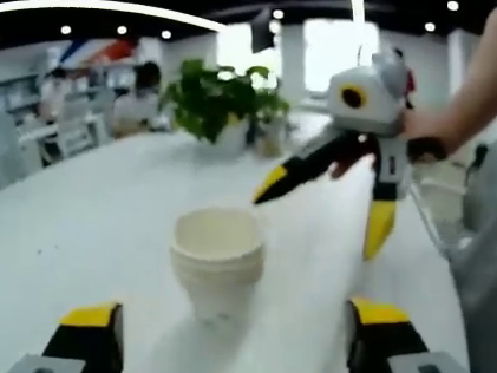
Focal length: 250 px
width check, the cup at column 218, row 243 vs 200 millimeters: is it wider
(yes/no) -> No.
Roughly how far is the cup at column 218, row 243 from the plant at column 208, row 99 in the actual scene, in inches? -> 20.2 inches.
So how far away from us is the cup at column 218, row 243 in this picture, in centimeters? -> 21.4 centimeters.
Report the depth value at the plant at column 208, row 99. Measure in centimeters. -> 62.9 centimeters.
